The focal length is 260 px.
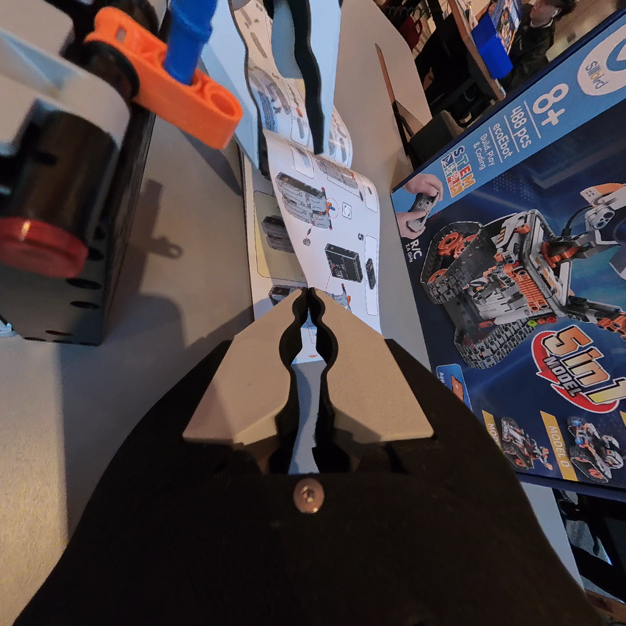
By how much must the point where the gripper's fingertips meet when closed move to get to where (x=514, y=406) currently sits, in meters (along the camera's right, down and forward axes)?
(0.170, 0.091, 0.066)

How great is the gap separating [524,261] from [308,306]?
202mm

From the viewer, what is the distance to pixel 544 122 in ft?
0.70

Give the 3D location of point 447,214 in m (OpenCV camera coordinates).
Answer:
(0.140, -0.103, 0.273)

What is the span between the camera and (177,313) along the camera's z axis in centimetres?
14.1

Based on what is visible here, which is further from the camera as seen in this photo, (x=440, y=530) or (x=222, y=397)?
(x=222, y=397)

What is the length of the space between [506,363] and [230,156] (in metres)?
0.28

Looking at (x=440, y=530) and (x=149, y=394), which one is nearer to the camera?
(x=440, y=530)

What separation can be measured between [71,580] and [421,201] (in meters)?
0.35

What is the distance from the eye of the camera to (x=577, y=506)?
1.57 m

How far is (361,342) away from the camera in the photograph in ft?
0.31

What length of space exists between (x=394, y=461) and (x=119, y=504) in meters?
0.06

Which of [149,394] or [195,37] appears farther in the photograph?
[149,394]

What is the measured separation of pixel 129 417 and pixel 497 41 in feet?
8.06

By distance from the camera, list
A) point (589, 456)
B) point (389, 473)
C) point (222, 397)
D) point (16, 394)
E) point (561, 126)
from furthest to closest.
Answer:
point (561, 126)
point (589, 456)
point (16, 394)
point (222, 397)
point (389, 473)

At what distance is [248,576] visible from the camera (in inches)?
1.61

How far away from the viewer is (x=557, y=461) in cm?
19.7

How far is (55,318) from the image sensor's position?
0.08 m

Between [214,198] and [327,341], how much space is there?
13.5 cm

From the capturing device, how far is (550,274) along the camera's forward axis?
0.20 m

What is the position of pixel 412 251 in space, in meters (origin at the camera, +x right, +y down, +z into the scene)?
(0.116, -0.072, 0.305)

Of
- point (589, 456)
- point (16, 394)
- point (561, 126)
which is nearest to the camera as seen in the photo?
point (16, 394)

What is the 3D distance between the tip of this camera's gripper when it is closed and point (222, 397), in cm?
9.0

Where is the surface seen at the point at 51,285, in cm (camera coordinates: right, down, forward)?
(-6.1, -0.6, 6.1)

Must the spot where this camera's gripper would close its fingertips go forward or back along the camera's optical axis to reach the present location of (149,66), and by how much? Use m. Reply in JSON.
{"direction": "back", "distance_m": 0.111}

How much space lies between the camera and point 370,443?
64 millimetres

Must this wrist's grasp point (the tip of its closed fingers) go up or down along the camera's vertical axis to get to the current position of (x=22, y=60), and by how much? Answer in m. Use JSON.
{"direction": "up", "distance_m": 0.019}
